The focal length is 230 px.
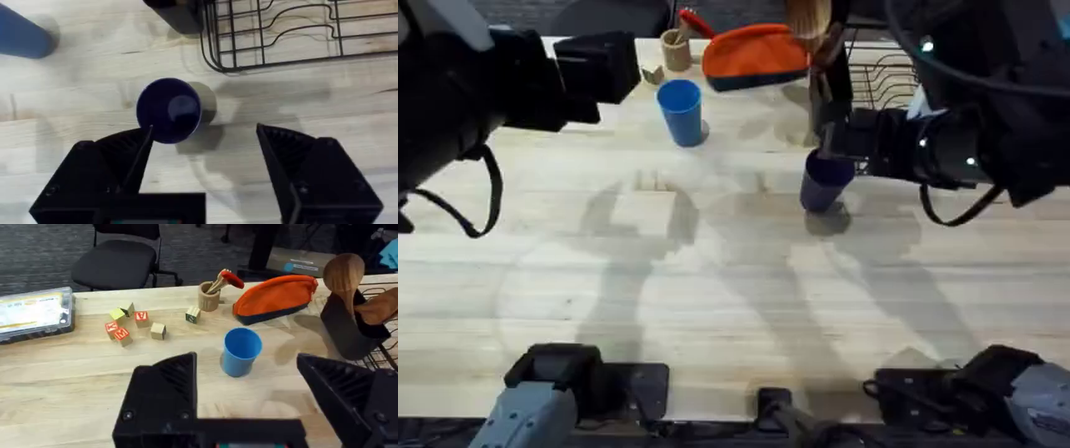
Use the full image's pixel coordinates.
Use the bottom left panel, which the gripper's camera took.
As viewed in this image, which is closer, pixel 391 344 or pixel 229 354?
pixel 229 354

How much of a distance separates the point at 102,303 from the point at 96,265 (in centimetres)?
85.1

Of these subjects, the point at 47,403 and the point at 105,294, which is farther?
the point at 105,294

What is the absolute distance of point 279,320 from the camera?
2.032 ft

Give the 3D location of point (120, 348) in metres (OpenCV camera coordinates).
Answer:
(-0.188, 0.025, 0.554)

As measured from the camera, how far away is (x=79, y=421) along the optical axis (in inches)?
17.97

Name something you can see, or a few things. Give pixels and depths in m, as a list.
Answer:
- bright blue cup (240,351): 0.522 m
- small tan wooden cup (209,296): 0.583 m
- dark utensil holder (351,326): 0.477 m
- orange pouch (275,297): 0.584 m

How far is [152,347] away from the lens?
559 mm

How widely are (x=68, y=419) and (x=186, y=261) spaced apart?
188.3cm

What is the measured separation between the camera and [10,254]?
6.876ft

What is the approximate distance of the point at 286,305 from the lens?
0.602 metres

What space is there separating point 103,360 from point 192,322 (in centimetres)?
23.9

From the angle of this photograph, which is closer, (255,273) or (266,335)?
(266,335)

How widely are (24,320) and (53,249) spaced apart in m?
2.039

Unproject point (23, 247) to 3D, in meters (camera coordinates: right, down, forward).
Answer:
(-1.663, -0.871, 2.165)

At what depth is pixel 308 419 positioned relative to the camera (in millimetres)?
472

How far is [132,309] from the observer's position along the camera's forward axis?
61.4 cm

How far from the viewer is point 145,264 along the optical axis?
1362 mm
